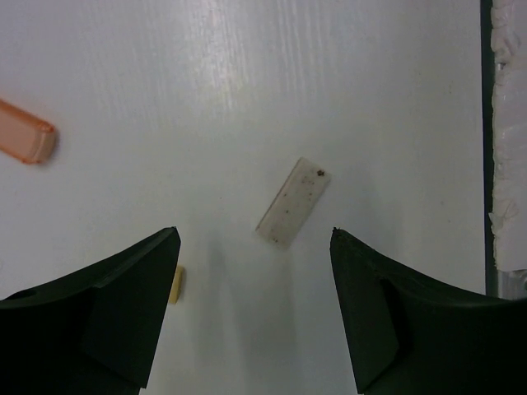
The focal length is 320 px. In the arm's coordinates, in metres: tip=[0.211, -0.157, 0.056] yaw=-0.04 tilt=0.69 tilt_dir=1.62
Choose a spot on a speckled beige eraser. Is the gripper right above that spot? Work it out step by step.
Speckled beige eraser: pixel (292, 202)
Spot straight below the gripper: (261, 212)
Offset right in the image: about 0.020 m
Offset up in the image: about 0.007 m
Image right, in the arm's axes = (cos(yaw), sin(yaw)) = (cos(-0.04), sin(-0.04)) = (0.999, -0.040)
Image up, in the arm's axes = (-sin(yaw), cos(yaw)) = (0.040, 0.999)
Move = offset right * image right + offset up * image up = 0.020 * (0.999, -0.040) + 0.007 * (0.040, 0.999) = (0.020, 0.006) m
New position = tip + move = (0.211, -0.157) + (0.020, 0.006) = (0.231, -0.151) m
Distance to move = sqrt(0.020^2 + 0.006^2) = 0.021 m
Lined up (within 0.02 m)? 0.021 >= 0.02, so no
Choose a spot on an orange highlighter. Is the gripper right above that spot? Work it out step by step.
Orange highlighter: pixel (25, 140)
Spot straight below the gripper: (261, 212)
Offset right in the image: about -0.134 m
Offset up in the image: about 0.046 m
Image right, in the arm's axes = (cos(yaw), sin(yaw)) = (cos(-0.04), sin(-0.04)) = (0.999, -0.040)
Image up, in the arm's axes = (-sin(yaw), cos(yaw)) = (0.040, 0.999)
Move = offset right * image right + offset up * image up = -0.134 * (0.999, -0.040) + 0.046 * (0.040, 0.999) = (-0.132, 0.051) m
New position = tip + move = (0.211, -0.157) + (-0.132, 0.051) = (0.079, -0.106) m
Distance to move = sqrt((-0.132)^2 + 0.051^2) = 0.142 m
Lined up (within 0.02 m)? 0.142 >= 0.02, so no
